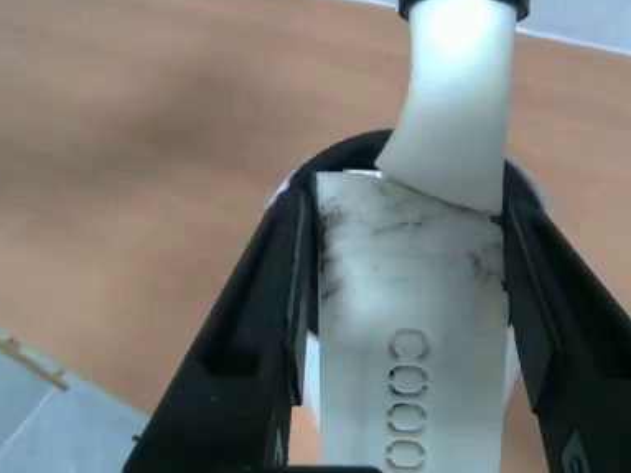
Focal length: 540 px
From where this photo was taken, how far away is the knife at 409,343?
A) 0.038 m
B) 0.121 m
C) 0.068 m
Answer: B
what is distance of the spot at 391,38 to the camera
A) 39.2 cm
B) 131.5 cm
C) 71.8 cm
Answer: C
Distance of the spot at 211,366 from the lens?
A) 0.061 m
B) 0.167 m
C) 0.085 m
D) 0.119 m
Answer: C
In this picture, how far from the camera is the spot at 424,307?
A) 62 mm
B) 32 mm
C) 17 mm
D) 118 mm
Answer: D
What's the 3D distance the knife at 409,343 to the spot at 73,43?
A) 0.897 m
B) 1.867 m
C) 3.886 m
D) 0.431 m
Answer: A
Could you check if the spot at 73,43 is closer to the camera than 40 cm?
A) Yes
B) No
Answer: B
